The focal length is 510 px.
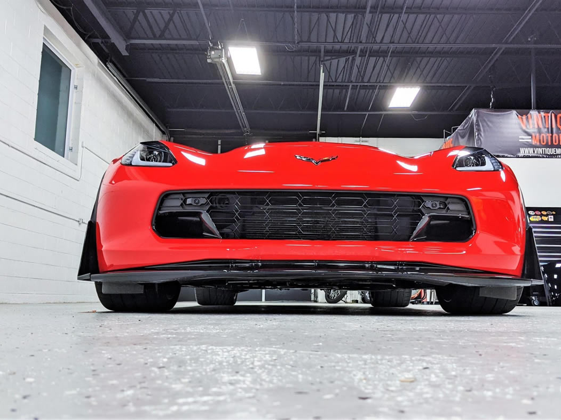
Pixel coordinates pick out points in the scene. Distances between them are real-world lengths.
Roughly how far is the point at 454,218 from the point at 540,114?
7.72 m

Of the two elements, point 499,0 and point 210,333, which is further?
point 499,0

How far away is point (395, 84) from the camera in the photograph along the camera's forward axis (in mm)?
10577

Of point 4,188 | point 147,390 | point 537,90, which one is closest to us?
point 147,390

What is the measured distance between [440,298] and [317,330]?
1565 millimetres

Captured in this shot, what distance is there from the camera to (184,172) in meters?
2.15

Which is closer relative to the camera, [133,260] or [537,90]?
[133,260]

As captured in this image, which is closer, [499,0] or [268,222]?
[268,222]

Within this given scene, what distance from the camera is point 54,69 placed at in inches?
301

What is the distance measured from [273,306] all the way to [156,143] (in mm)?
2032

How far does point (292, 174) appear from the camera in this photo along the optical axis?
2130 millimetres

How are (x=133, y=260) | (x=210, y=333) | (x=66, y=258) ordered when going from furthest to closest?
1. (x=66, y=258)
2. (x=133, y=260)
3. (x=210, y=333)

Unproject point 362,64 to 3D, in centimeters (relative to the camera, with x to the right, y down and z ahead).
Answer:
(166, -293, 1023)

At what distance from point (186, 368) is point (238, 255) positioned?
4.21ft

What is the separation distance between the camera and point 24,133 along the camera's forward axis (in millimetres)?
6388

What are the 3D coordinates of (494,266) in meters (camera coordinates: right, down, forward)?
(0.88, 0.23, 2.06)

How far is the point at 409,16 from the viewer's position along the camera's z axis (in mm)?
8341

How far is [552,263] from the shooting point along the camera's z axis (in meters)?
7.92

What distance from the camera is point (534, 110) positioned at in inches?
343

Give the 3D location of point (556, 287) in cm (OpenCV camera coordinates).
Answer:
(435, 121, 780)

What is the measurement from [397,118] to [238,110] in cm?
406

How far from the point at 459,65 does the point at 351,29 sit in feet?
9.02

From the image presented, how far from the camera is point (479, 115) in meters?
8.65
